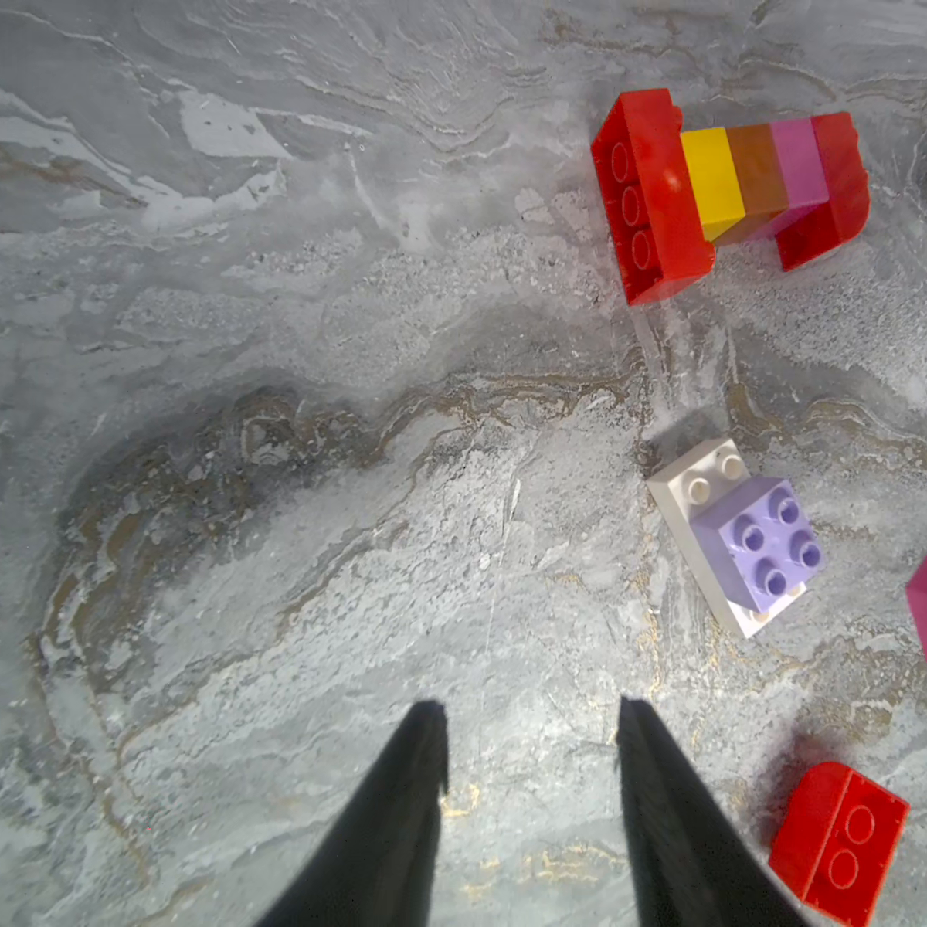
> With x growing to the right, is centre_x minus the white brick at (695, 481)'s x greater than zero?
No.
> Which vertical edge of the picture, right or left, is nearest to the white brick at (695, 481)?
Right.
